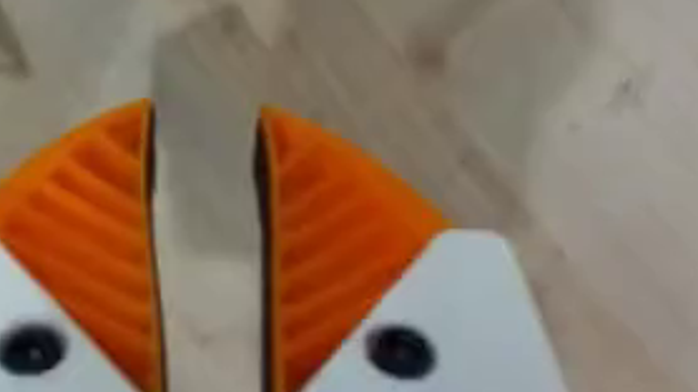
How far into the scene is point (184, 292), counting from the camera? Point (184, 292) is at a depth of 32.6 cm.
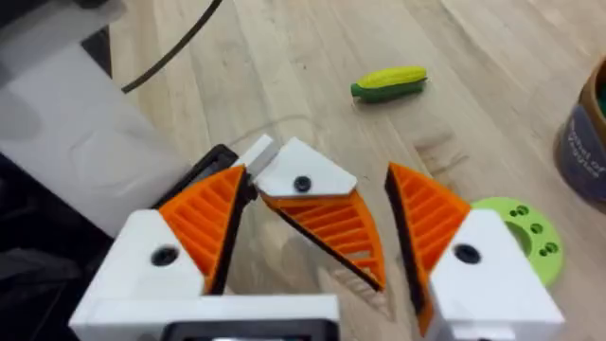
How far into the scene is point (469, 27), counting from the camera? Point (469, 27) is at a depth of 45.3 cm.
